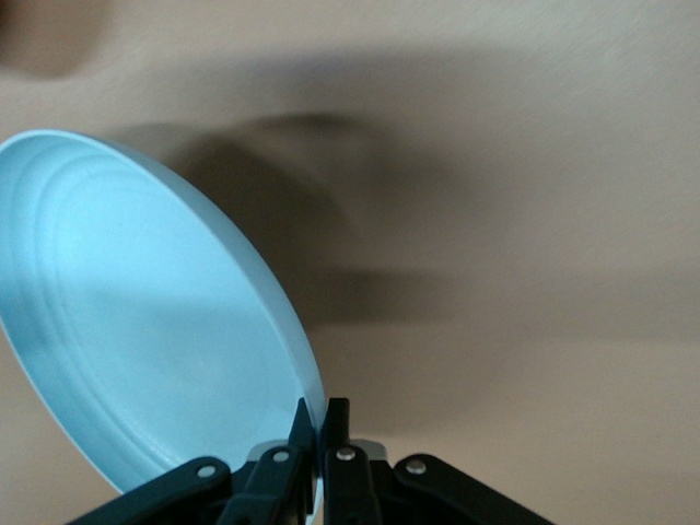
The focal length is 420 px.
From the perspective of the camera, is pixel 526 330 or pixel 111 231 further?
pixel 526 330

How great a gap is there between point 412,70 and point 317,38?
4.4cm

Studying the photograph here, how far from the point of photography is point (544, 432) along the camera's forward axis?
0.816 ft

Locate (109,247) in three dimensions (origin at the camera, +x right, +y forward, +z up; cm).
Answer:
(-9.4, 16.3, 0.6)

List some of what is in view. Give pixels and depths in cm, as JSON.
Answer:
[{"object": "light blue plate", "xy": [143, 328], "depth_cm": 17.7}]

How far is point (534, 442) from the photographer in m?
0.254

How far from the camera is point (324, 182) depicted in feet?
0.689

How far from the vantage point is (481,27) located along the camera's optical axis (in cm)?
16.9

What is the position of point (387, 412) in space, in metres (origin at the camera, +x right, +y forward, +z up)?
(0.022, 0.265, -0.093)

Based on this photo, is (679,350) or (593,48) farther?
(679,350)

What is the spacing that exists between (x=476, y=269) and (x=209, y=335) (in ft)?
0.428

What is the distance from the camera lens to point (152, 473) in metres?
0.198

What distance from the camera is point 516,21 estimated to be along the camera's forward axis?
166 mm

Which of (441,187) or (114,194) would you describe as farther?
(441,187)

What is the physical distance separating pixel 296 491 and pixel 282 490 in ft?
0.040

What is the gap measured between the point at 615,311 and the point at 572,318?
0.020 meters

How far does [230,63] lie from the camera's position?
19.5 centimetres

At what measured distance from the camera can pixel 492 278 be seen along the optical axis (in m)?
0.214
